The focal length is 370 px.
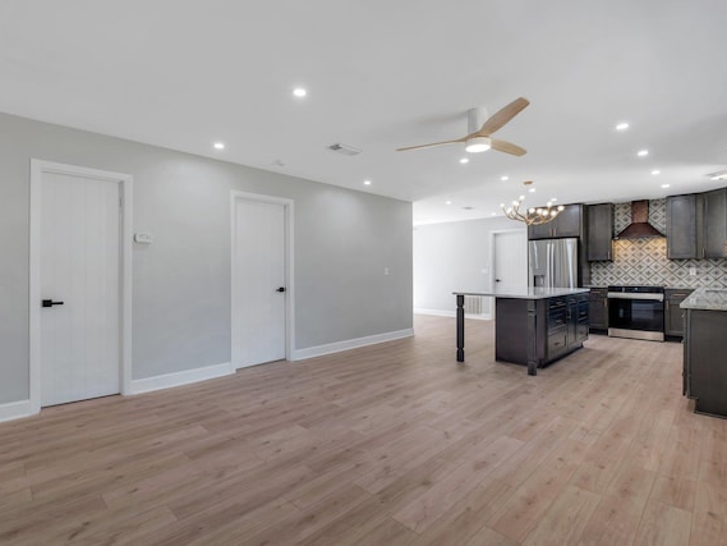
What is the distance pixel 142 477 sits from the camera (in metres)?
2.27

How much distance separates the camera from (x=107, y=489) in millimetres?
2146

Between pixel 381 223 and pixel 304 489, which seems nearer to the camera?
pixel 304 489

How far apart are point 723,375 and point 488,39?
338 cm

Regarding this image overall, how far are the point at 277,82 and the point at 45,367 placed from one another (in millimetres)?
3294

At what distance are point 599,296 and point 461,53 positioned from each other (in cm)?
637

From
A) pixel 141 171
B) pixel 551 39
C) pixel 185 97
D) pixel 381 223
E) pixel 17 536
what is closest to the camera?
pixel 17 536

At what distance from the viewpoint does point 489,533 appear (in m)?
1.80

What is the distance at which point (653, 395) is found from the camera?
3812mm

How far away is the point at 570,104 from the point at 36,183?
183 inches

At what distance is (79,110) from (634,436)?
16.8 feet

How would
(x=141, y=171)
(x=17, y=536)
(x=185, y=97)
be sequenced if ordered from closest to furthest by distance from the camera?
(x=17, y=536) < (x=185, y=97) < (x=141, y=171)

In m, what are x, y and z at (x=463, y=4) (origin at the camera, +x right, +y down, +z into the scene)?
(0.51, -1.39, 1.96)

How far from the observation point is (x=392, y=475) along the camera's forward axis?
2313 mm

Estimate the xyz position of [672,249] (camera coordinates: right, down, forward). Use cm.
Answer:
(543, -40, 676)

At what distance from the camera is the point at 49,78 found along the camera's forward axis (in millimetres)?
2588

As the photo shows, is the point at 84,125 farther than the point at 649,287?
No

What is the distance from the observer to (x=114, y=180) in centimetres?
373

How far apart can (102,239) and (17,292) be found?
83 centimetres

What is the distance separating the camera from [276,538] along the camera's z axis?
176 cm

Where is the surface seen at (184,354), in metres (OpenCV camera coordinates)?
(-2.02, 0.92, 4.15)

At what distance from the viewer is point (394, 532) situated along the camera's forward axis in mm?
1805

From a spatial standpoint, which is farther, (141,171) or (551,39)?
(141,171)
